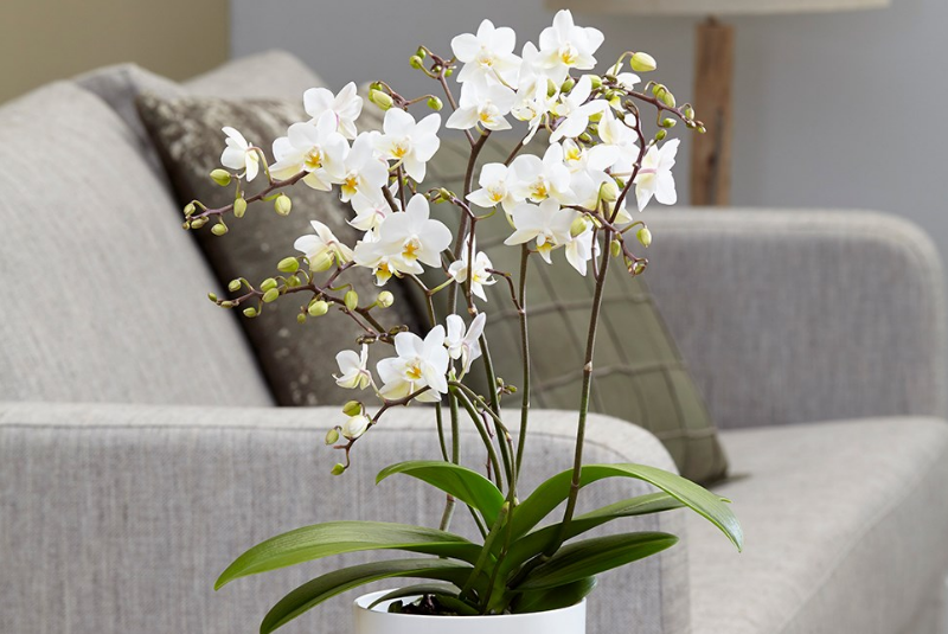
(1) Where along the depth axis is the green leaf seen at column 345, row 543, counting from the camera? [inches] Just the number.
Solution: 44.6
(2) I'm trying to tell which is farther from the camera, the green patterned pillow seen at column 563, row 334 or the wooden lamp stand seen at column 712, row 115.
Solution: wooden lamp stand
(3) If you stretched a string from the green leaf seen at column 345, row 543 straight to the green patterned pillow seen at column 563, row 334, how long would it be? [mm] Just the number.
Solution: 1132
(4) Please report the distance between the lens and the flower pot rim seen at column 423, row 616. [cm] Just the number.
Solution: 111.9
